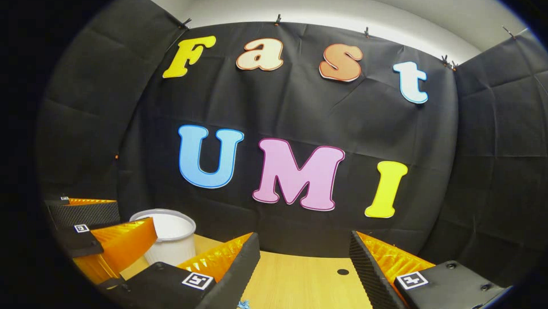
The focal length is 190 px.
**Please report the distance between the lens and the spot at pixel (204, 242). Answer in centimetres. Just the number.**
83.8

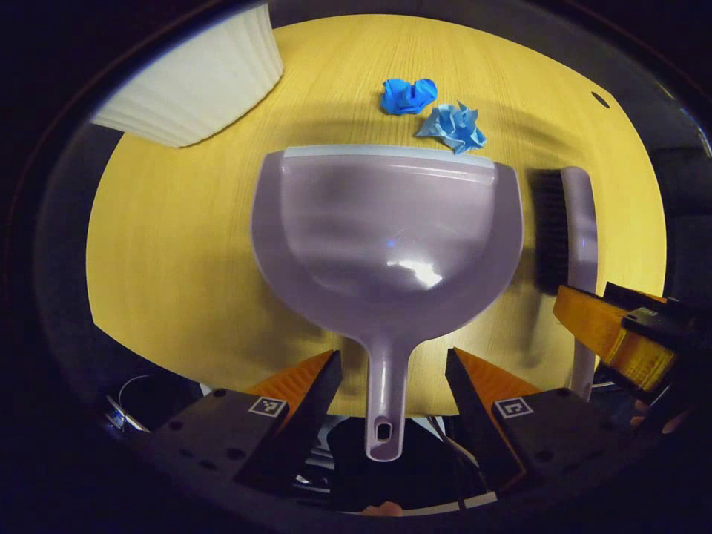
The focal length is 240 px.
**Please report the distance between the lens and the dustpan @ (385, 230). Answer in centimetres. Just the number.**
18.4

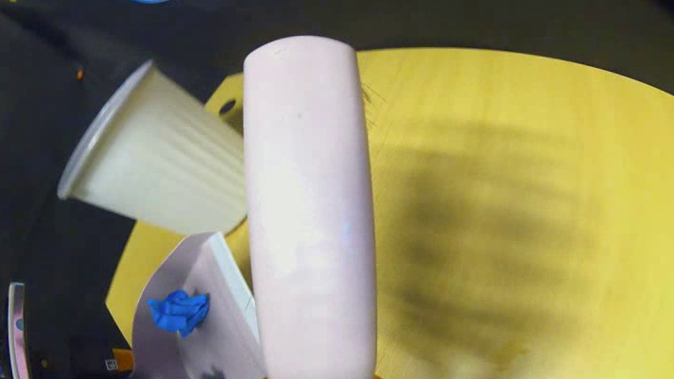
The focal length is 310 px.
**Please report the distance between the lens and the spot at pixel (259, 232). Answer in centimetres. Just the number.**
9.2

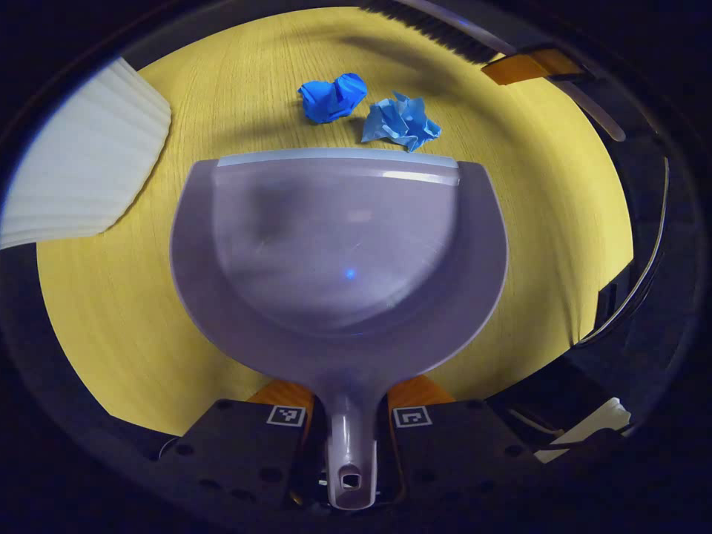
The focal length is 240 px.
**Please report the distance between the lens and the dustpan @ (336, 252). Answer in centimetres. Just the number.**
15.8

